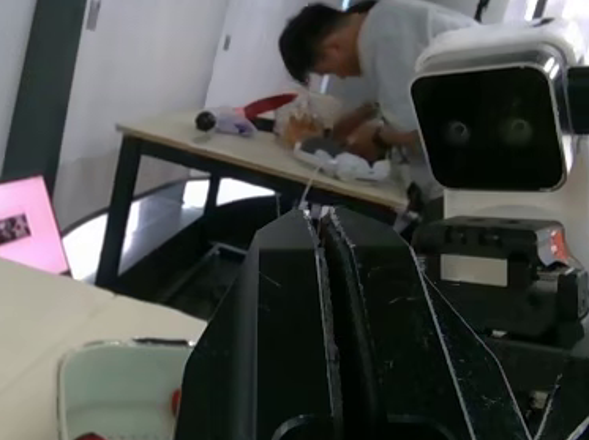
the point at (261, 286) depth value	2.8in.
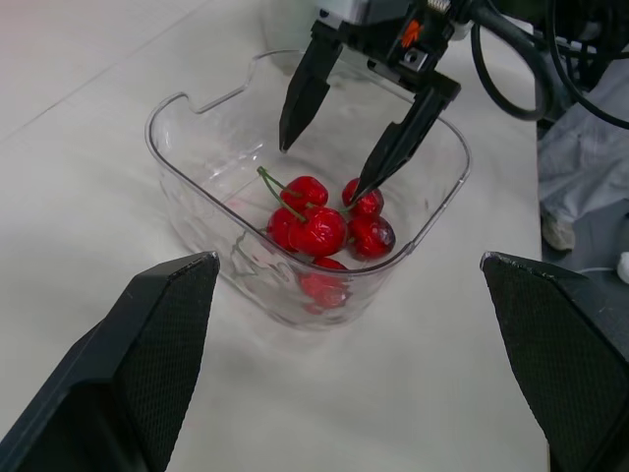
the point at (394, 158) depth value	8.2in.
